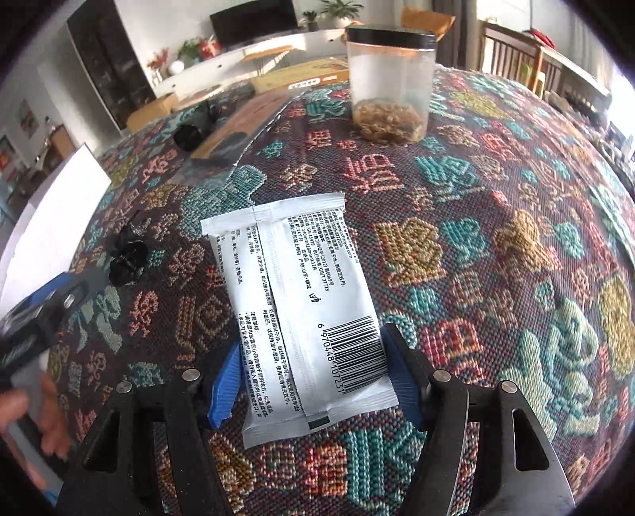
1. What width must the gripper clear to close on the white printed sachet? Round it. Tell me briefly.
Best guess: 2 inches.
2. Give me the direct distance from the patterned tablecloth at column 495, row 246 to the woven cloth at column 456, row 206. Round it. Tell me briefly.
I'd say 2 inches.
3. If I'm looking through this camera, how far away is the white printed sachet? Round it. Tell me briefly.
Maybe 4 inches.
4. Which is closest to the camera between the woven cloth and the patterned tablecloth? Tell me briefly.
The patterned tablecloth is the nearer one.
